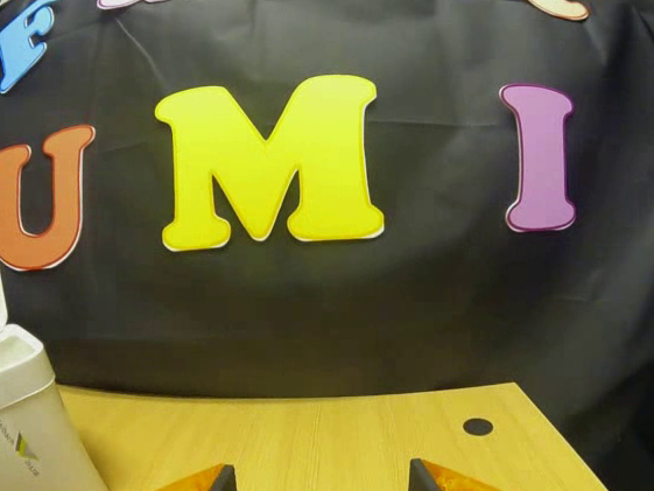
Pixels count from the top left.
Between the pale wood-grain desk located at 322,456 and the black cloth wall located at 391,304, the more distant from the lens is the black cloth wall.
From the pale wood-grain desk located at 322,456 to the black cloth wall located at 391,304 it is 309 millimeters.
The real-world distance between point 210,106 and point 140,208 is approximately 228 millimeters.
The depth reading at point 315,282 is 607 millimeters.
